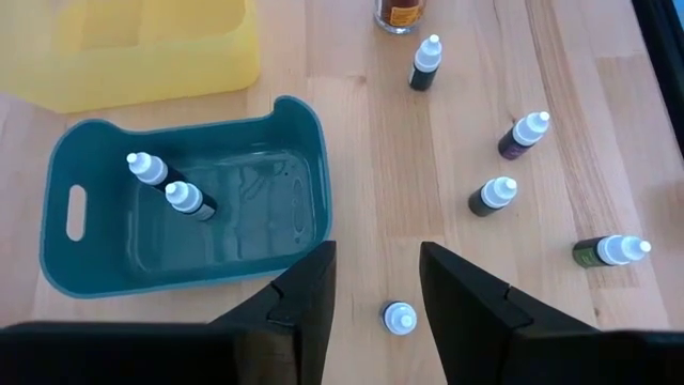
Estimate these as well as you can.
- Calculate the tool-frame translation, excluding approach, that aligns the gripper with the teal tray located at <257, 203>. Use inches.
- It's 2.9 in to the left and 1.3 in down.
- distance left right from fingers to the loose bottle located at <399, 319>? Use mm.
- About 19 mm to the right, I think.
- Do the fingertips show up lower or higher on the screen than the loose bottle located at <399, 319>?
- The fingertips are higher in the picture.
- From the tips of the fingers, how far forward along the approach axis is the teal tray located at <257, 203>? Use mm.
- Around 133 mm forward.
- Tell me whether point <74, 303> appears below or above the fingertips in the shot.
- Point <74, 303> appears below the fingertips in the shot.
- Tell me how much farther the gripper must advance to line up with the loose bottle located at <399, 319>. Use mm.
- Close to 58 mm.
